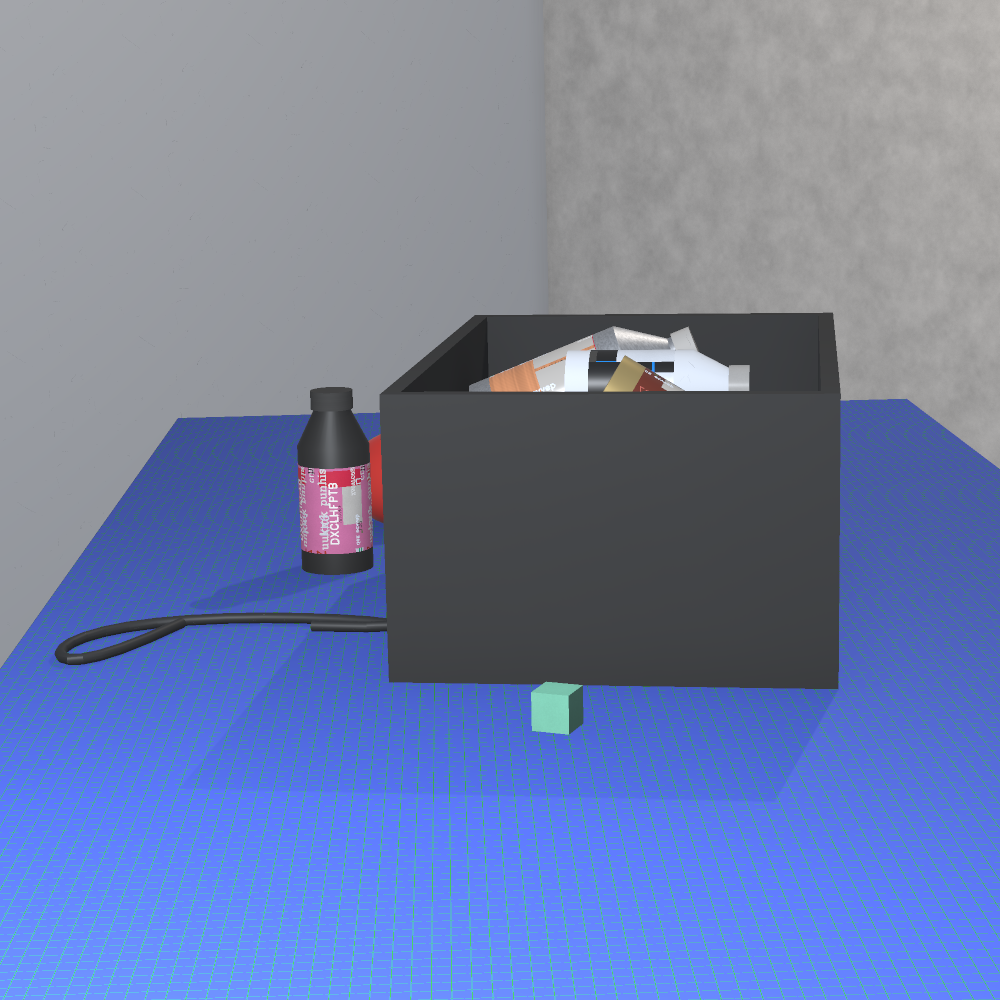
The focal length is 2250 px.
### Compute the depth of the block at 557,708 in camera coordinates. Give it in feet. No need to be exact. Spell it out.
four feet

### Hey, which is nearer the camera, the surface at 537,286 or the bottle at 334,487?
the bottle at 334,487

### How far does the camera sit from the surface at 964,788 in feet? No need to be exact. Spell it out.
four feet

### Compute the norm of the vector from the surface at 964,788 to the bottle at 334,487. Give it in feet. No need to be exact. Spell it out.
two feet

